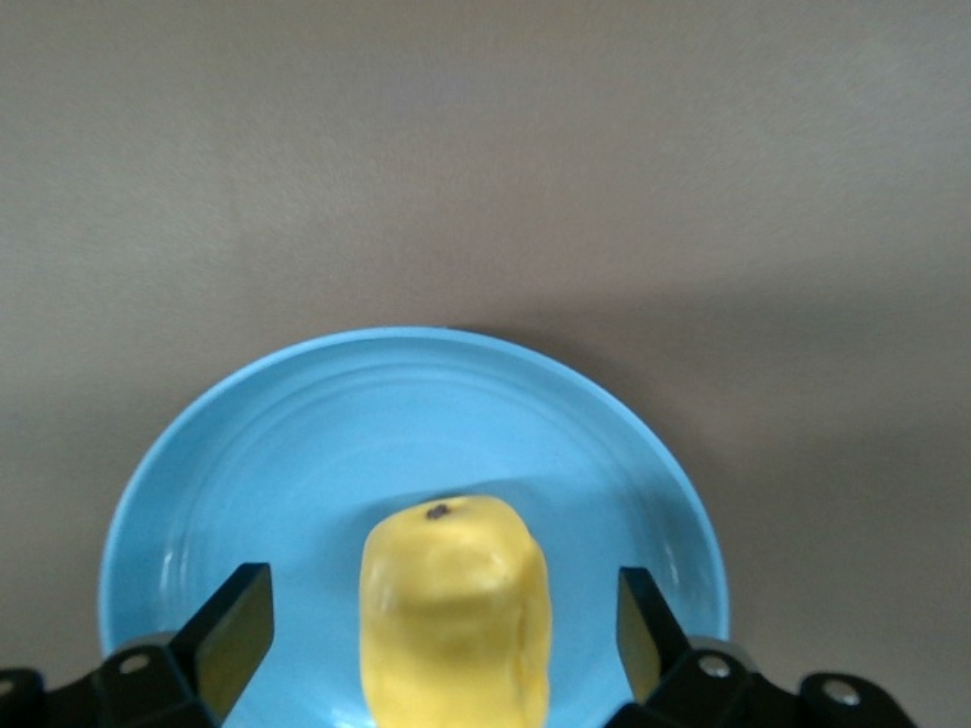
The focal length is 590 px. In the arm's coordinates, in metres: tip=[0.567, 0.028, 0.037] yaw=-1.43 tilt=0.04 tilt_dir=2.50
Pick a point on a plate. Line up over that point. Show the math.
Plate: pixel (339, 431)
Where the gripper would land: (450, 580)
Offset right in the picture ≈ -0.039 m
Offset up in the picture ≈ 0.035 m
Picture right, in the arm's axes = (cos(yaw), sin(yaw)) = (cos(-1.43), sin(-1.43)) = (0.140, -0.990)
Picture up, in the arm's axes = (-sin(yaw), cos(yaw)) = (0.990, 0.140)
Move = offset right × picture right + offset up × picture up = -0.039 × (0.140, -0.990) + 0.035 × (0.990, 0.140) = (0.029, 0.044) m
Target = tip + move = (0.567, 0.028) + (0.029, 0.044) = (0.596, 0.072) m
Length of the move = √(0.029² + 0.044²) = 0.053 m
Lined up already (within 0.02 m)? 0.053 ≥ 0.02, so no
